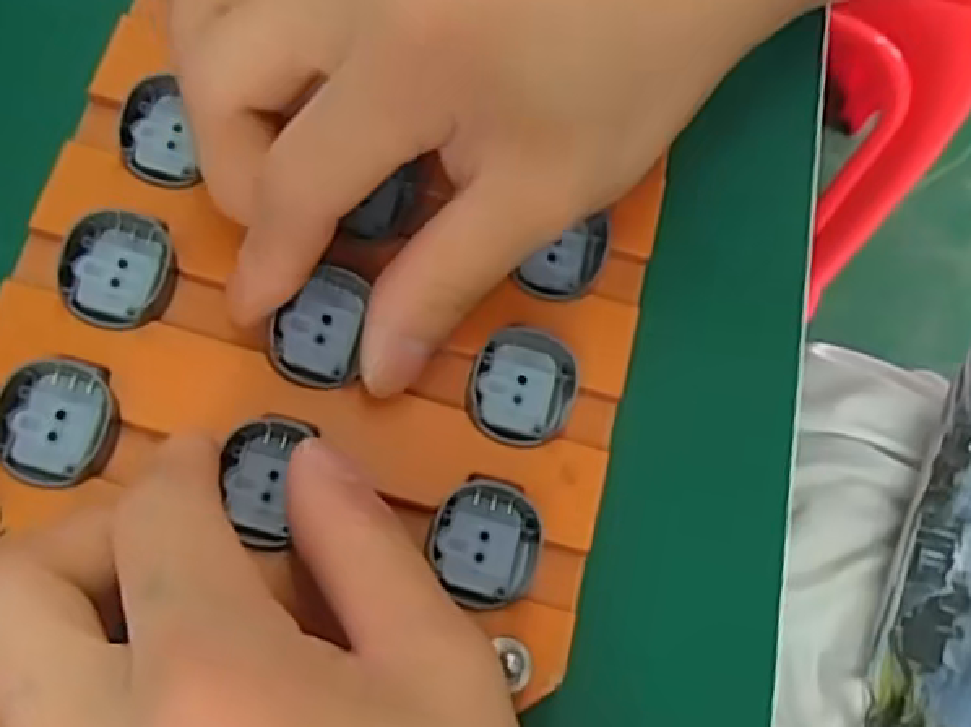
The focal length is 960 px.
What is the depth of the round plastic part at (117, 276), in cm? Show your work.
Edge pixels: (57, 271), (176, 270)
Actual span ≈ 2.9 cm
Span in pixels = √((176 - 57)² + (271 - 270)²) = 119 px
Distance from the camera = focal length · actual span / span in pixels = 960 · 2.9 / 119 = 23.4 cm
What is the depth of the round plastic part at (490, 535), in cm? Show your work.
Edge pixels: (483, 477), (483, 609)
Actual span ≈ 3.1 cm
Span in pixels = 609 - 477 = 132 px
Distance from the camera = focal length · actual span / span in pixels = 960 · 3.1 / 132 = 22.5 cm
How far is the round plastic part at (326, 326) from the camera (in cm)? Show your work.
Edge pixels: (321, 264), (321, 388)
Actual span ≈ 3.0 cm
Span in pixels = 388 - 264 = 124 px
Distance from the camera = focal length · actual span / span in pixels = 960 · 3.0 / 124 = 23.2 cm
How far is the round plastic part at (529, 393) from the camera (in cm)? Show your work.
Edge pixels: (523, 326), (523, 445)
Actual span ≈ 2.9 cm
Span in pixels = 445 - 326 = 119 px
Distance from the camera = focal length · actual span / span in pixels = 960 · 2.9 / 119 = 23.4 cm
